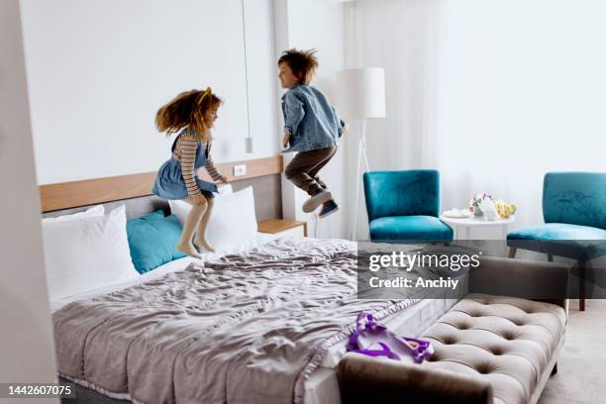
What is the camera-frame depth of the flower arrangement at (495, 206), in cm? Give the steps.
Edges: (470, 200), (514, 214)
Actual size across the line of sight ≈ 36.0 cm
Size in pixels = √((514 − 470)² + (214 − 200)²) = 46 px
Focal length ≈ 560 px
Depth = focal length × actual size ÷ size in pixels = 560 × 36.0 ÷ 46 = 438.3 cm
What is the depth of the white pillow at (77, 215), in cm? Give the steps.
Edges: (42, 223), (104, 209)
Actual size across the line of sight ≈ 36.6 cm
Size in pixels = √((104 − 42)² + (223 − 209)²) = 64 px
Depth = focal length × actual size ÷ size in pixels = 560 × 36.6 ÷ 64 = 320.2 cm
